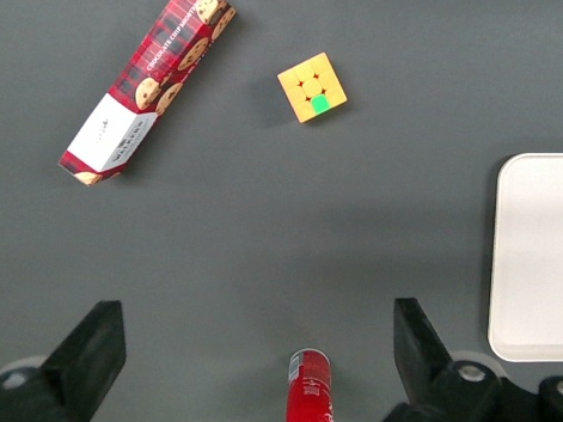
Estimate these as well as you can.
If you counted objects on each side of the photo's vertical midline, which side's count, right or left, would include the red cookie box @ x=196, y=14?
=> left
Bucketing x into two bins where bin 0 is the left half, which does the red cookie box @ x=196, y=14 fall in, column 1 or column 0?
=> column 0
